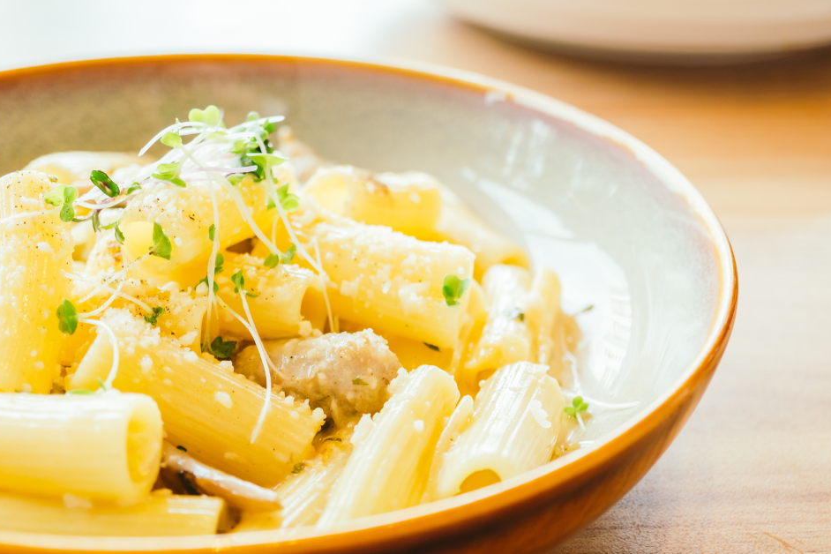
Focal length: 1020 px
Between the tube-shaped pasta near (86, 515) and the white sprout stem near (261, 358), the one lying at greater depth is the white sprout stem.
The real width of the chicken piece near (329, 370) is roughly 1.4 centimeters.
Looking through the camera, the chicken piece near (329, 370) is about 19.0 centimeters away.
